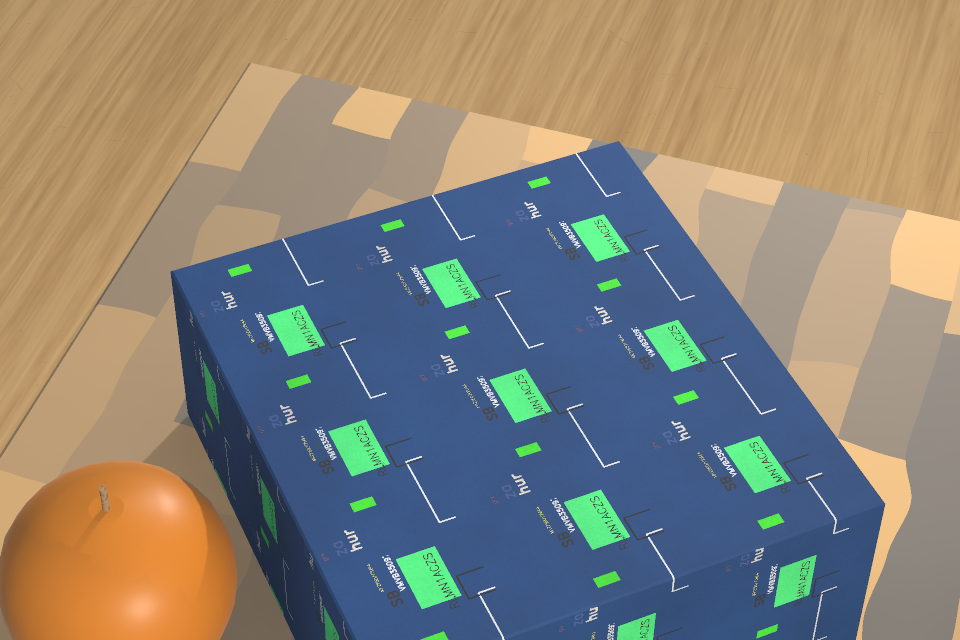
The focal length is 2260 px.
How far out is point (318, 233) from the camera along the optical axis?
816 mm

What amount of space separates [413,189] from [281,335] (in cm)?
18.3

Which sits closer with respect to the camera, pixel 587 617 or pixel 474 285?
pixel 587 617

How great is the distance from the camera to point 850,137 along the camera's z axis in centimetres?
209.1

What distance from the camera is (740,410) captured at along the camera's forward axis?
758 mm

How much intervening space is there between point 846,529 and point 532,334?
0.422 feet

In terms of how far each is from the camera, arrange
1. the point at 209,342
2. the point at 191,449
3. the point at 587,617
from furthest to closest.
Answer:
the point at 191,449 > the point at 209,342 > the point at 587,617

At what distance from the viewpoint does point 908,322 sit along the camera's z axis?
0.896 meters

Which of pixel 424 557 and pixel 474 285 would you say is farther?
pixel 474 285

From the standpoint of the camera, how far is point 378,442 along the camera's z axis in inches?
29.38

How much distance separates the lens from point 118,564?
0.720 metres

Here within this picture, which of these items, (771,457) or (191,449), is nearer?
(771,457)

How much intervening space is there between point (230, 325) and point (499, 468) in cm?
11.3

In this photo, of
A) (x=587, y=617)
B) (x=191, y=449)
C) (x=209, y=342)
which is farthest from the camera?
(x=191, y=449)

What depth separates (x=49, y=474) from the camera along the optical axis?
836 mm

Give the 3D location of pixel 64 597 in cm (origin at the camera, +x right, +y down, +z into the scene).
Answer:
(-13.2, 8.8, 71.9)

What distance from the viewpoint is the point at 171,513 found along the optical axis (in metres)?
0.735

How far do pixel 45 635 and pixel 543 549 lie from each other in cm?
16.3

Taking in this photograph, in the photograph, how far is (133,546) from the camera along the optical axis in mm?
723

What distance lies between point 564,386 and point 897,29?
151.9cm

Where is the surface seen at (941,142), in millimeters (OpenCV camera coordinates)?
(427, -164, 2087)

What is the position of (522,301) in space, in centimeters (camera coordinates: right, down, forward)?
(1.5, -0.7, 79.3)

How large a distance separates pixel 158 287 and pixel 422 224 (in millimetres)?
139
